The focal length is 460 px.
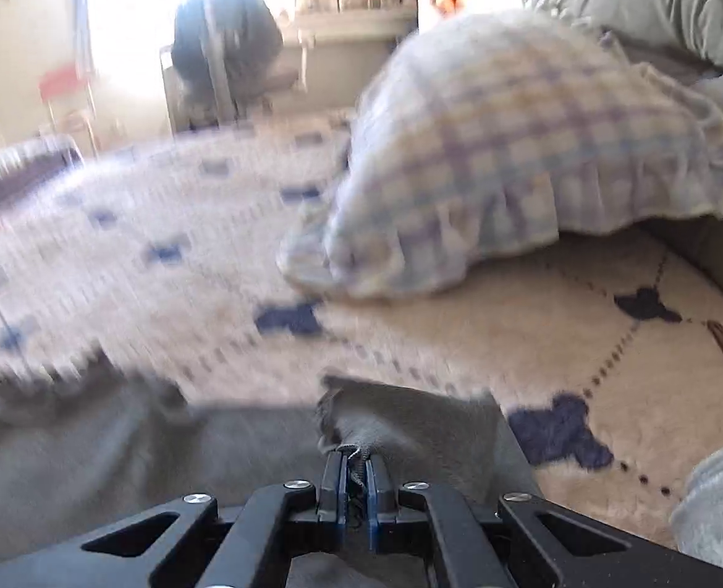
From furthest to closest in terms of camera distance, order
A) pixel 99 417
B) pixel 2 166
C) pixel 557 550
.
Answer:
pixel 2 166, pixel 99 417, pixel 557 550

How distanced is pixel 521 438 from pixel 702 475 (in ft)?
0.351

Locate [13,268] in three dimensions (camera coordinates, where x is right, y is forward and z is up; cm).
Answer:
(-51.7, 55.1, 5.7)

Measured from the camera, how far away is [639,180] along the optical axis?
1.156 ft

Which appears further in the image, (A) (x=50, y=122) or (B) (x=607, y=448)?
(A) (x=50, y=122)

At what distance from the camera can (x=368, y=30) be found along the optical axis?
6.610ft

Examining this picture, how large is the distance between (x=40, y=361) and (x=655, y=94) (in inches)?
25.08

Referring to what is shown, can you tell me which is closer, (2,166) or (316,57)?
(2,166)

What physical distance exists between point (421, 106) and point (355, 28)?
192.4 cm

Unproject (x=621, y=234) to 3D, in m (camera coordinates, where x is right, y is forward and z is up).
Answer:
(0.299, 0.475, 0.078)

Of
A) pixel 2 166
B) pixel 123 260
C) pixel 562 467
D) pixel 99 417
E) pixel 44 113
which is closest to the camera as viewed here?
pixel 562 467

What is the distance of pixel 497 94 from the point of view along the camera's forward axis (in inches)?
15.92

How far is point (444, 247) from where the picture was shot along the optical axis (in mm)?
384

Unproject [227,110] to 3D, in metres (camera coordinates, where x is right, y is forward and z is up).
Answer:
(-0.463, 1.496, 0.654)

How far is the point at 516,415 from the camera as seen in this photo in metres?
0.258

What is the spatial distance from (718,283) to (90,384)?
581 mm

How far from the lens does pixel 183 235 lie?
0.552 m

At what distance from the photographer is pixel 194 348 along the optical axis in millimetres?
350

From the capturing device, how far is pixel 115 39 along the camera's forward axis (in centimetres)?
204.6

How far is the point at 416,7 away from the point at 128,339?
7.146ft

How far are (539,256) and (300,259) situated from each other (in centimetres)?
23.7

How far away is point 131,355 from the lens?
1.141 ft

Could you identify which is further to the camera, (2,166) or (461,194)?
(2,166)
